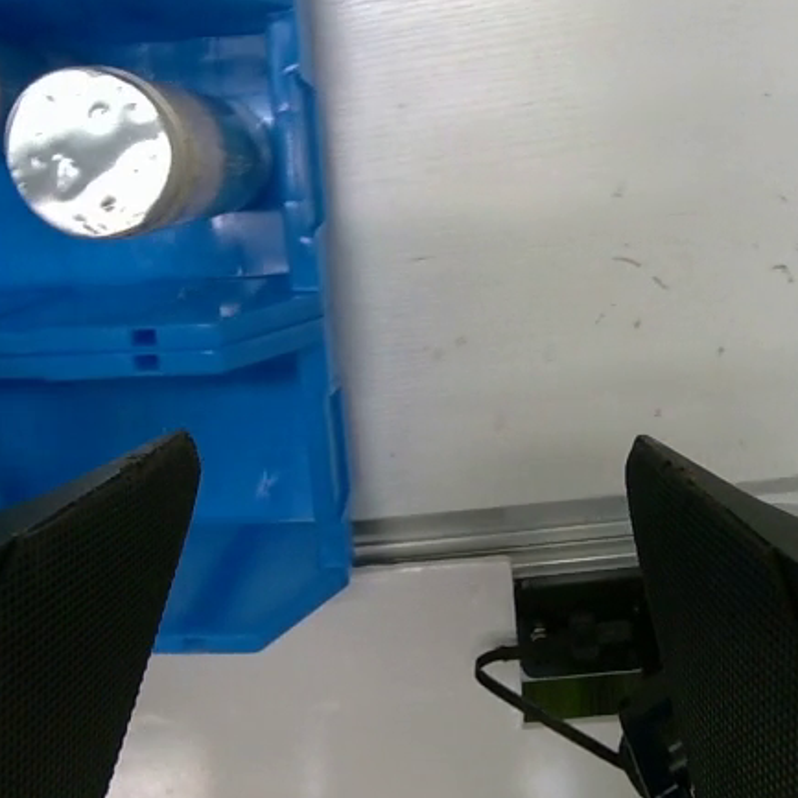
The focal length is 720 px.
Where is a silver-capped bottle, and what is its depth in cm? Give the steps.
Location: (115, 153)
Edges: (138, 78), (138, 233)
Size in pixels = 233 - 78 = 155 px
Real size: about 5.1 cm
Depth = focal length * real size / size in pixels = 720 * 5.1 / 155 = 23.7 cm
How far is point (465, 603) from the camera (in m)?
0.455
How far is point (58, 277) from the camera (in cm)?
40.7
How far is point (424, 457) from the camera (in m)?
0.435
